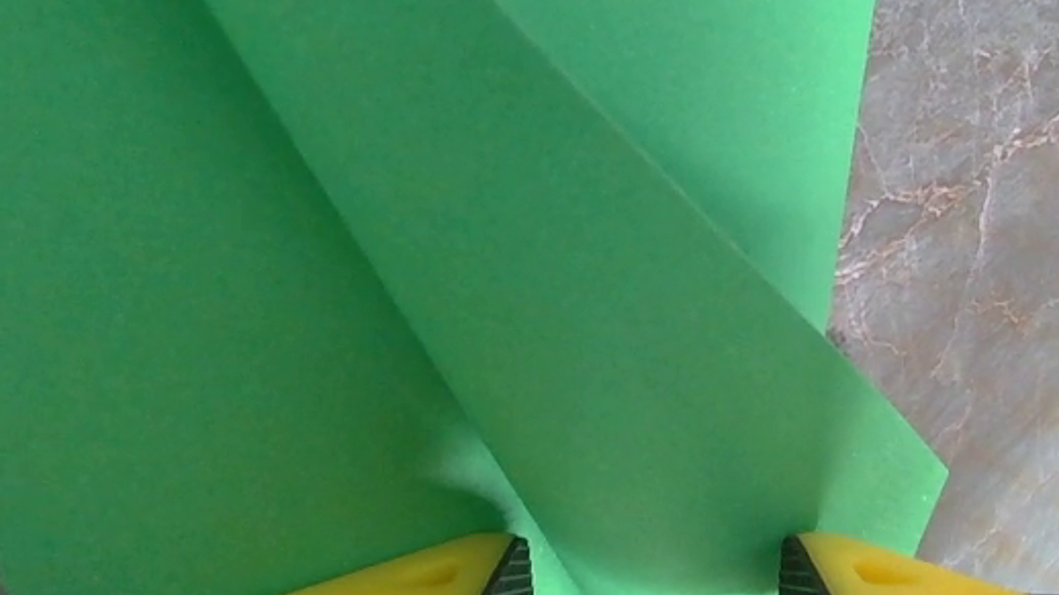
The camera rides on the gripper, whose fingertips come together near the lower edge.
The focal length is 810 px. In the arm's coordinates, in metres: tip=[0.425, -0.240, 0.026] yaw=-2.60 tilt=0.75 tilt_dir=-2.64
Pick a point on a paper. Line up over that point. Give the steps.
Paper: at (512, 187)
Spot straight below the gripper: (654, 567)
Offset right in the picture ≈ -0.012 m
Offset up in the picture ≈ 0.050 m
Picture right, in the arm's axes = (cos(yaw), sin(yaw)) = (cos(-2.60), sin(-2.60)) = (-0.857, -0.516)
Picture up, in the arm's axes = (-sin(yaw), cos(yaw)) = (0.516, -0.857)
Move = offset right × picture right + offset up × picture up = -0.012 × (-0.857, -0.516) + 0.050 × (0.516, -0.857) = (0.036, -0.037) m
Goal = tip + move = (0.425, -0.240) + (0.036, -0.037) = (0.461, -0.277) m
Distance to move = √(0.036² + (-0.037)²) = 0.052 m
Already lined up (within 0.02 m)? 0.052 ≥ 0.02, so no
